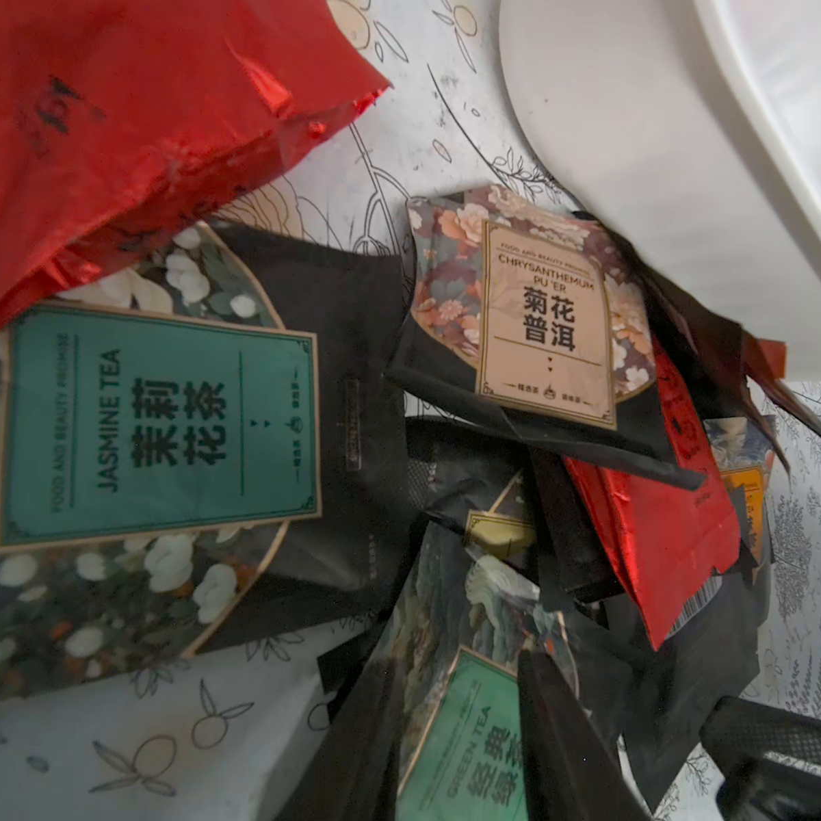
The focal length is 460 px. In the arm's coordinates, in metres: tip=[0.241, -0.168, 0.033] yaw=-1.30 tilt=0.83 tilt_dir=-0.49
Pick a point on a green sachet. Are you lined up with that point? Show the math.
Green sachet: pixel (464, 740)
Where the gripper would land if it went straight down: (420, 655)
Gap right in the image ≈ 0.011 m
Gap up in the image ≈ -0.020 m
Image right, in the arm's axes = (cos(yaw), sin(yaw)) = (cos(-1.30), sin(-1.30)) = (0.267, -0.964)
Image up, in the arm's axes = (-sin(yaw), cos(yaw)) = (0.964, 0.267)
Move = gap right * image right + gap up * image up = 0.011 * (0.267, -0.964) + (-0.020) * (0.964, 0.267) = (-0.016, -0.016) m
Target = tip + move = (0.241, -0.168) + (-0.016, -0.016) = (0.225, -0.184) m
Length of the move = sqrt((-0.016)^2 + (-0.016)^2) = 0.023 m
Lined up (within 0.02 m)? 0.023 >= 0.02, so no
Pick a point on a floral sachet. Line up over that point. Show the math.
Floral sachet: pixel (546, 319)
Where the gripper would land if it went straight down: (420, 655)
Gap right in the image ≈ 0.027 m
Gap up in the image ≈ 0.074 m
Image right, in the arm's axes = (cos(yaw), sin(yaw)) = (cos(-1.30), sin(-1.30)) = (0.267, -0.964)
Image up, in the arm's axes = (-sin(yaw), cos(yaw)) = (0.964, 0.267)
Move = gap right * image right + gap up * image up = 0.027 * (0.267, -0.964) + 0.074 * (0.964, 0.267) = (0.079, -0.006) m
Target = tip + move = (0.241, -0.168) + (0.079, -0.006) = (0.320, -0.174) m
Length of the move = sqrt(0.079^2 + (-0.006)^2) = 0.079 m
Lined up before moving (within 0.02 m)? 0.079 >= 0.02, so no
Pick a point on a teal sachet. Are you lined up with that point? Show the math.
Teal sachet: pixel (159, 425)
Where the gripper would land if it went straight down: (420, 655)
Gap right in the image ≈ -0.052 m
Gap up in the image ≈ 0.047 m
Image right, in the arm's axes = (cos(yaw), sin(yaw)) = (cos(-1.30), sin(-1.30)) = (0.267, -0.964)
Image up, in the arm's axes = (-sin(yaw), cos(yaw)) = (0.964, 0.267)
Move = gap right * image right + gap up * image up = -0.052 * (0.267, -0.964) + 0.047 * (0.964, 0.267) = (0.031, 0.063) m
Target = tip + move = (0.241, -0.168) + (0.031, 0.063) = (0.272, -0.105) m
Length of the move = sqrt(0.031^2 + 0.063^2) = 0.070 m
Lined up (within 0.02 m)? 0.070 >= 0.02, so no
